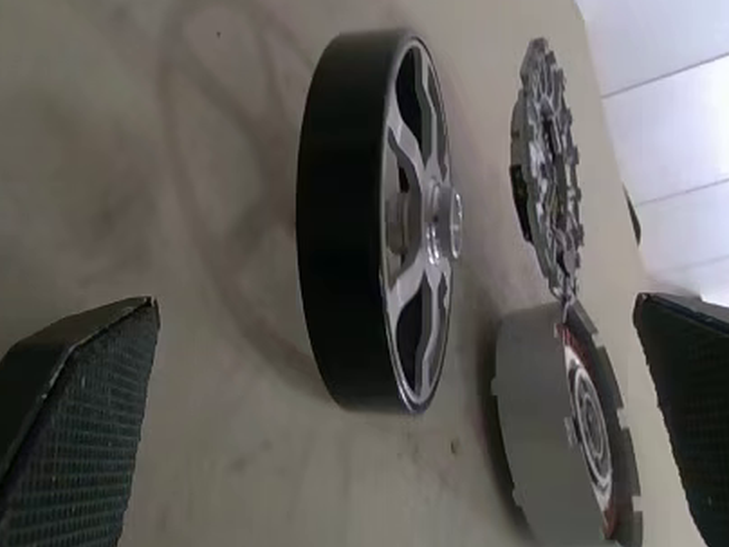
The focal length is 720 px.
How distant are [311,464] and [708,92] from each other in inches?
40.58

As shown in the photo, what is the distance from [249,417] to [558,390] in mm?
134

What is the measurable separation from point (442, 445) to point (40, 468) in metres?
0.155

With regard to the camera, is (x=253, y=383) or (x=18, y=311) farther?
(x=253, y=383)

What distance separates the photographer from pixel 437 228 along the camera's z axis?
15.8 cm

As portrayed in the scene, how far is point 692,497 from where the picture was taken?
9.1 cm

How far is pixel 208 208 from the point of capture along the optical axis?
0.435ft

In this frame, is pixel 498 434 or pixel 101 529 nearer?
pixel 101 529

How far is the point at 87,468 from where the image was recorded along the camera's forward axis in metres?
0.074

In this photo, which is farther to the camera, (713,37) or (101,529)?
(713,37)

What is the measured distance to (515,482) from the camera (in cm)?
23.6

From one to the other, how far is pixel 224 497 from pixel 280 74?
0.100 m

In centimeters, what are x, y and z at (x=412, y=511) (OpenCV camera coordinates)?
(1.2, 6.0, 17.9)

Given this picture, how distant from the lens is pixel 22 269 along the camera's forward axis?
0.093m

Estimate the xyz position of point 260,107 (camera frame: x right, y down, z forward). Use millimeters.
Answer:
(-24, -38, 156)

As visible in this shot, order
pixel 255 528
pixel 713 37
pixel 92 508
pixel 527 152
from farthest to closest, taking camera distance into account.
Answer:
pixel 713 37
pixel 527 152
pixel 255 528
pixel 92 508

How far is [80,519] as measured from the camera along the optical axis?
0.072 m

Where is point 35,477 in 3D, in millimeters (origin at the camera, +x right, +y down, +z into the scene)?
(-30, 19, 62)

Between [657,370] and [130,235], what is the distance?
3.26 inches

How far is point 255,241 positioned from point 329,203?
3.2 cm

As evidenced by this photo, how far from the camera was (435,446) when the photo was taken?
0.201 meters

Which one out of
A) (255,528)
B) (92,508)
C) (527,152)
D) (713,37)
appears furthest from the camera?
(713,37)

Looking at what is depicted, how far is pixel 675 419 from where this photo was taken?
95 mm
